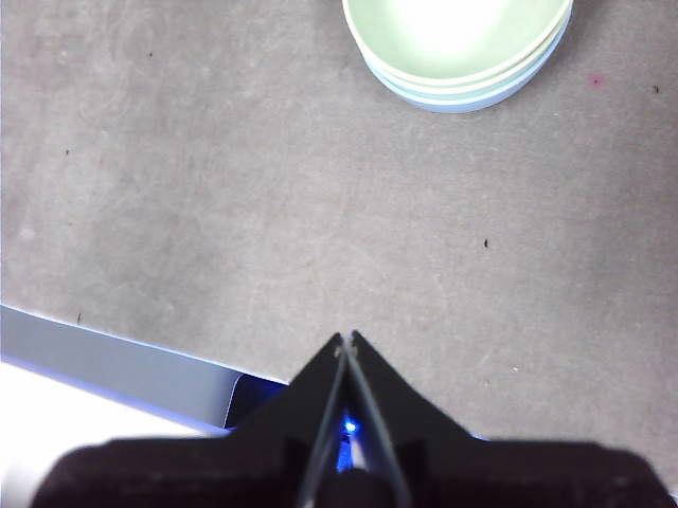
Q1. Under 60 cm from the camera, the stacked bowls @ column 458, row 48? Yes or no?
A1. Yes.

